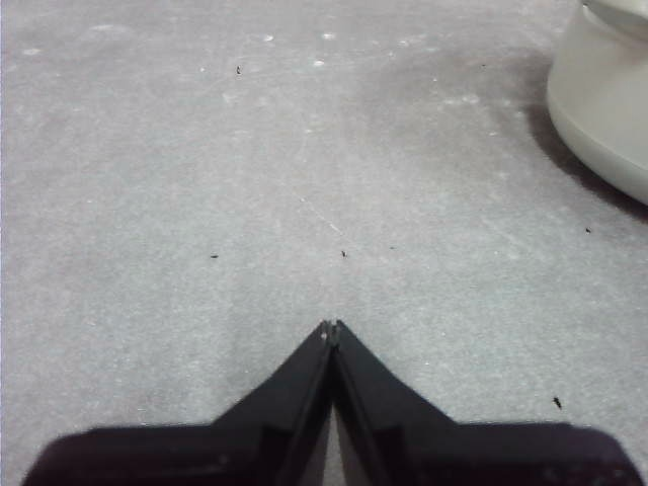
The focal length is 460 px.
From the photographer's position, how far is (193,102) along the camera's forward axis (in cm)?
38.3

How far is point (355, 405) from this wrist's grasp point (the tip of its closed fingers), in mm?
48

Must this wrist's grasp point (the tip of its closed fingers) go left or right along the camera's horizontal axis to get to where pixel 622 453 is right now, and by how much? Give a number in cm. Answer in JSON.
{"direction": "right", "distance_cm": 3.4}

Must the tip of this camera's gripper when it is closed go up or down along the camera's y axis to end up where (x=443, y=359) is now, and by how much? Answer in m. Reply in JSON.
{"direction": "down", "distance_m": 0.027}

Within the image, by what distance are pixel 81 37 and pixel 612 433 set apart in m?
0.559

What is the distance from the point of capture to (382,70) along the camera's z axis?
433 millimetres

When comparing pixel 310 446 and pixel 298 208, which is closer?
pixel 310 446

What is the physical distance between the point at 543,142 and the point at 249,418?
1.094 feet

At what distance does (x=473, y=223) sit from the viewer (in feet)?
0.916

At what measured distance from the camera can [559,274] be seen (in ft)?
0.818

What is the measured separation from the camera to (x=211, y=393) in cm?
19.8

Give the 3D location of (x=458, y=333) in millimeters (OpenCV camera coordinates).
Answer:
(61, 43, 221)

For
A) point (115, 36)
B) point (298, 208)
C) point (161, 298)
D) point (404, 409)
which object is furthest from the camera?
point (115, 36)

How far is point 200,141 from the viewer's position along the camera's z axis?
1.116ft

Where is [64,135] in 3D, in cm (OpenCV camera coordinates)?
(-19.9, -8.1, 34.3)

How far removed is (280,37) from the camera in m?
0.487

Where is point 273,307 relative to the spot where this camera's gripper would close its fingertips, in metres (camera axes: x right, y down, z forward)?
(-0.029, 0.005, 0.099)

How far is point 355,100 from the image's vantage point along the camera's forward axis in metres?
0.390

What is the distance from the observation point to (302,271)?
0.816ft

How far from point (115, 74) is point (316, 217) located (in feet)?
0.878

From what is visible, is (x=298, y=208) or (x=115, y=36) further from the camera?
(x=115, y=36)

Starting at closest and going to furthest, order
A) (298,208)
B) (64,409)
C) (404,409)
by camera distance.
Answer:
(404,409) < (64,409) < (298,208)

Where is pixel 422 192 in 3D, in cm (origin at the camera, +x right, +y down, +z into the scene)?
(5.9, -3.3, 30.0)

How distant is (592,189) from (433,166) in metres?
0.103

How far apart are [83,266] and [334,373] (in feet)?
0.636

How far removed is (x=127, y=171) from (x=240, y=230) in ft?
0.332

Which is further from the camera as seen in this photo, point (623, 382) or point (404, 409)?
point (623, 382)
